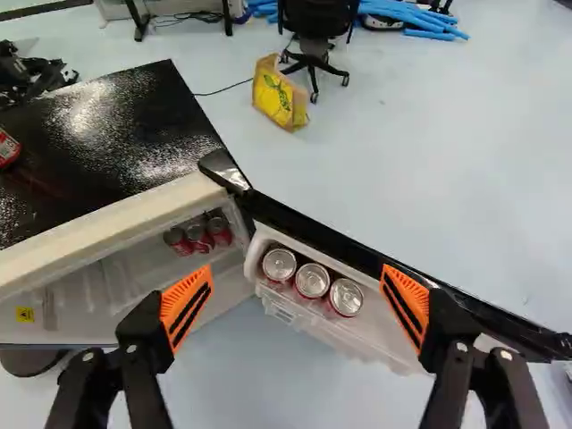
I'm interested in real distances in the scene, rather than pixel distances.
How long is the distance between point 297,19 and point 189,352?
2.034m

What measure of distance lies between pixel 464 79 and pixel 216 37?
249.2cm

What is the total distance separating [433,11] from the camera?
2.390 m

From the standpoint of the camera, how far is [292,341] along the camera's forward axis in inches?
36.54

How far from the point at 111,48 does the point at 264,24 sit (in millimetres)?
1536

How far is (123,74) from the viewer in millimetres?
432

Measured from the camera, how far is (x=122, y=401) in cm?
77.5

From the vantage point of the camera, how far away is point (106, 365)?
0.332 feet

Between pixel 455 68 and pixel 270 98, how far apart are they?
6.698 ft

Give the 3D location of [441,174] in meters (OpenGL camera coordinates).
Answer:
(1.003, 0.346, -1.445)

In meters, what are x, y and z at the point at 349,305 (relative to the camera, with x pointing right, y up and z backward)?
(0.083, -0.121, -0.323)

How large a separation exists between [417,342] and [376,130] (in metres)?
1.769

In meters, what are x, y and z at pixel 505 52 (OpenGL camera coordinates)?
(2.490, 2.055, -2.393)

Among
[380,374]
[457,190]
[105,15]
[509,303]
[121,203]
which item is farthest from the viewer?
[105,15]

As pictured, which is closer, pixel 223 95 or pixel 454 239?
pixel 454 239

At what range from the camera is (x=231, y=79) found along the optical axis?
1804 millimetres

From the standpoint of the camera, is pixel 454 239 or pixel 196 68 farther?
pixel 196 68

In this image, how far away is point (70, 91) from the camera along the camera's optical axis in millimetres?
402

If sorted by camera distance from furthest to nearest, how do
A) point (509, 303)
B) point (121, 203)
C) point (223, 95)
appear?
point (223, 95) > point (509, 303) > point (121, 203)

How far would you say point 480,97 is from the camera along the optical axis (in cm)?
191.2

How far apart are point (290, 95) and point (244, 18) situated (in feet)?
5.609

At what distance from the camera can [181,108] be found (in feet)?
1.281
